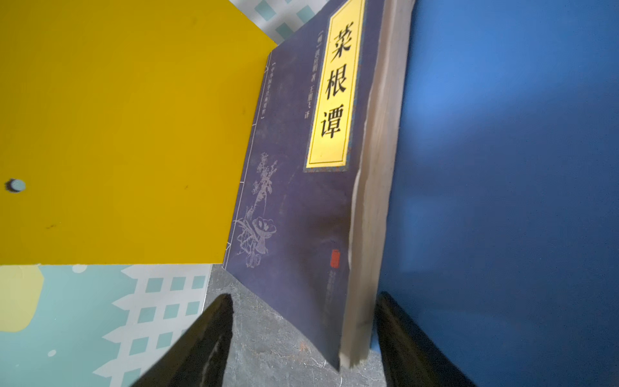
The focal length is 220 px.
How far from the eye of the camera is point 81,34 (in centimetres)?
12.1

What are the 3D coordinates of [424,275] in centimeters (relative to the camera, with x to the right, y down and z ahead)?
(5.1, 3.5, 9.1)

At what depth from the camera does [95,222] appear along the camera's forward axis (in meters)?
0.13

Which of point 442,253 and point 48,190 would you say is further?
point 48,190

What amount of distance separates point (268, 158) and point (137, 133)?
0.284ft

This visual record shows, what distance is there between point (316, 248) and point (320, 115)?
0.07 m

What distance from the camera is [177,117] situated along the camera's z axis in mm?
158

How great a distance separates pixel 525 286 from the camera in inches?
2.83

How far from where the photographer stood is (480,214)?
0.08 meters

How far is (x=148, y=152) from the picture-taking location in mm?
146

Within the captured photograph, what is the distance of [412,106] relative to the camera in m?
0.11

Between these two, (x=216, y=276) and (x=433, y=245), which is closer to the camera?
(x=433, y=245)

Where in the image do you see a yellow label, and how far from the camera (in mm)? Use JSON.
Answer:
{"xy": [330, 150], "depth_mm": 119}

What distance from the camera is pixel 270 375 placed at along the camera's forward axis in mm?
319

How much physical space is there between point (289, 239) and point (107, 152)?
0.398 ft

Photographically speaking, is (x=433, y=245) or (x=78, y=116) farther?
(x=78, y=116)

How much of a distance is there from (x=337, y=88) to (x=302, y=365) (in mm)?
318

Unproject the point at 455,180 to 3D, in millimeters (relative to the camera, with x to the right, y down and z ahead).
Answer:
(64, -3, 91)
